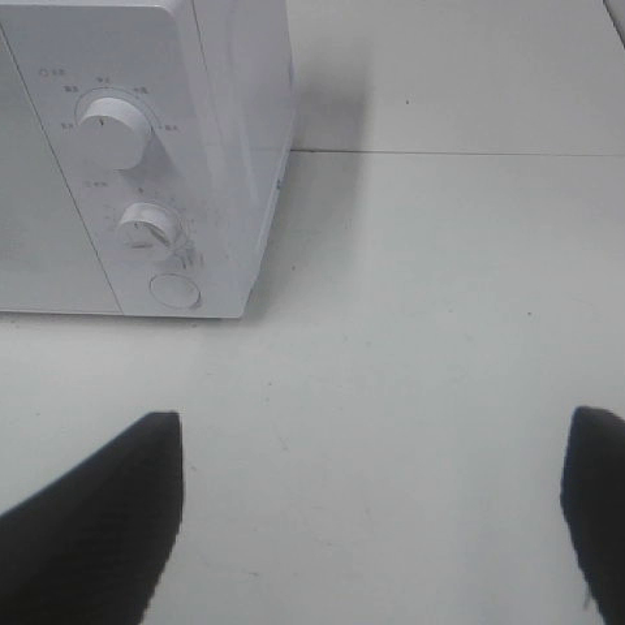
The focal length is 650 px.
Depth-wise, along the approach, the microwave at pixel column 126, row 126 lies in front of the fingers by 26.6 centimetres.
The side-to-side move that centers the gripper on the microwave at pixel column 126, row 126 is 12.9 centimetres to the left.
